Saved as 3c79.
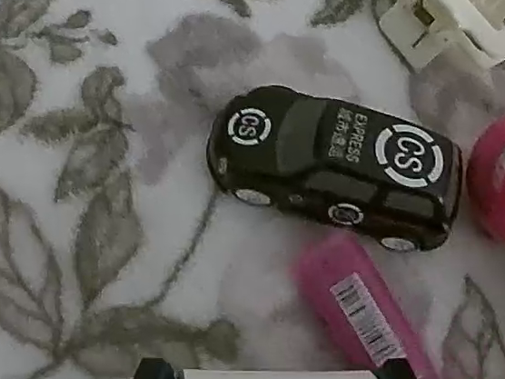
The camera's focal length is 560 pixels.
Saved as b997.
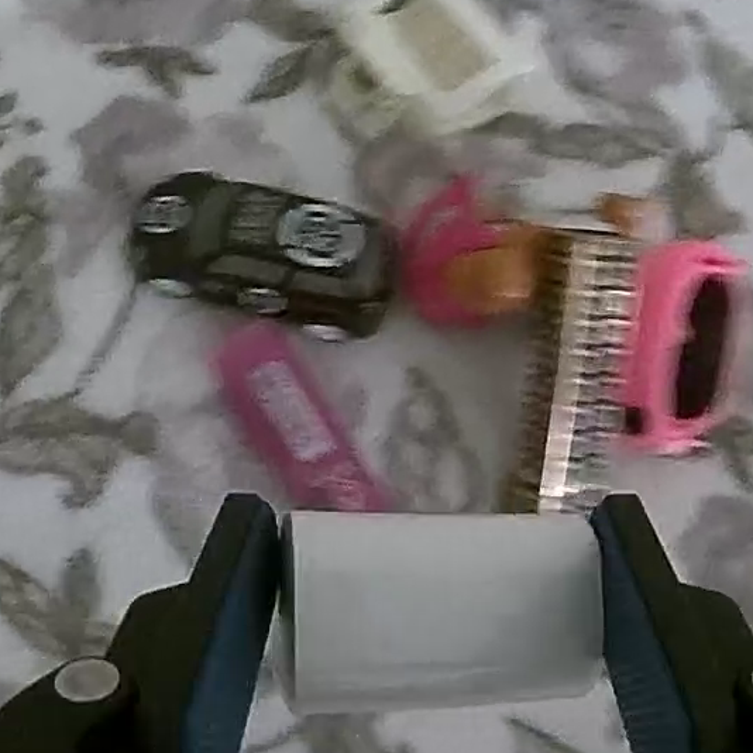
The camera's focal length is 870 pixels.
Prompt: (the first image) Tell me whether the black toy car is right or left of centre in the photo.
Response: right

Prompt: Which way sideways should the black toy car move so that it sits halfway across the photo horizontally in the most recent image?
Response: right

